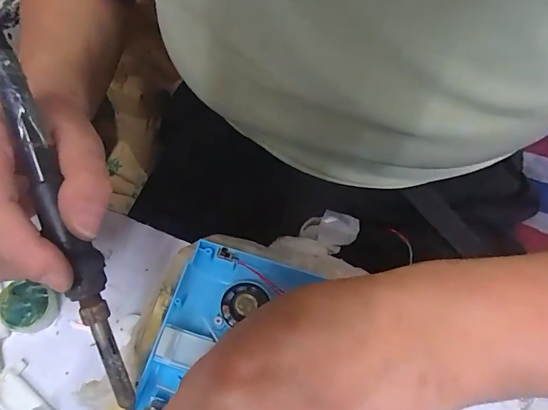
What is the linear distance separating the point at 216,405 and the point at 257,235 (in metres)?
0.264

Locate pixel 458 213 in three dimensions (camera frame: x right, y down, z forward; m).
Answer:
(0.156, 0.009, 0.385)

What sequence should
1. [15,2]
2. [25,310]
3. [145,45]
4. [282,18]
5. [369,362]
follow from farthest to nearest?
1. [145,45]
2. [15,2]
3. [25,310]
4. [282,18]
5. [369,362]

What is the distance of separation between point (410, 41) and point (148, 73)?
460mm

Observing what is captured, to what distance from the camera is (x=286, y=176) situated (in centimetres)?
39.7

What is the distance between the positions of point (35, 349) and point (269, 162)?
250 mm

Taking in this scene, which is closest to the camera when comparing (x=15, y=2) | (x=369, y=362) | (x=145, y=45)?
(x=369, y=362)

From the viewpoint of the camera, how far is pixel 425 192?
37.3 centimetres

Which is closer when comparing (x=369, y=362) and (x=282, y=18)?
(x=369, y=362)

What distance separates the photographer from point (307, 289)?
178mm

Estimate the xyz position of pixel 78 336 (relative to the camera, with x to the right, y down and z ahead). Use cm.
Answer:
(-12.6, 8.5, 24.8)

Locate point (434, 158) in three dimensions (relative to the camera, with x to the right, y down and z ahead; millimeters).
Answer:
(93, -27, 264)

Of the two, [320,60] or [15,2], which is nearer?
[320,60]

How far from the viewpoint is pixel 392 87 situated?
22.2 centimetres

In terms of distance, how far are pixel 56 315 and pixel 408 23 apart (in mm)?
259

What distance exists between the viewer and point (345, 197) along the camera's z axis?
390 mm

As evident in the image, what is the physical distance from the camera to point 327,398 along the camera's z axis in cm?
13.5

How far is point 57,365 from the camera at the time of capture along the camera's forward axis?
0.238 metres

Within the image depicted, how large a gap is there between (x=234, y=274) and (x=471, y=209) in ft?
0.820

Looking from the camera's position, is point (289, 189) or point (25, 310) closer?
point (25, 310)

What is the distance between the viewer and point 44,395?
22.7cm

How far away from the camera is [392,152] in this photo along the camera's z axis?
26.3cm

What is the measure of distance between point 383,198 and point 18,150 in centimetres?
29.5
